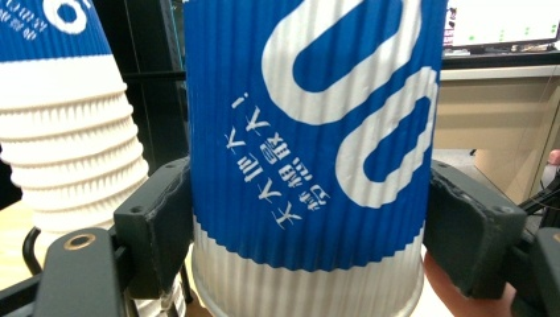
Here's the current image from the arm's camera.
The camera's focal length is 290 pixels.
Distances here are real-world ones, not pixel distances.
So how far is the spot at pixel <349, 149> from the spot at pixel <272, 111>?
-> 1.7 cm
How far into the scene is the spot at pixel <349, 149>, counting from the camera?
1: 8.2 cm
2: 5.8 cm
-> 2
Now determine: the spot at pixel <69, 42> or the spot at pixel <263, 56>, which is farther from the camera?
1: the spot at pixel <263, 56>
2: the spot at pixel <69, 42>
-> 2
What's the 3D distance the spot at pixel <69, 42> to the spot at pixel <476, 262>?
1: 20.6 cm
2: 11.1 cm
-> 1
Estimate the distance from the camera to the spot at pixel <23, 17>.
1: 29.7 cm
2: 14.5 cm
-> 2
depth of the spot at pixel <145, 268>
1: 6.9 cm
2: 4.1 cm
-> 1
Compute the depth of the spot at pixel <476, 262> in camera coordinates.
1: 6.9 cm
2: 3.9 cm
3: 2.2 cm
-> 1
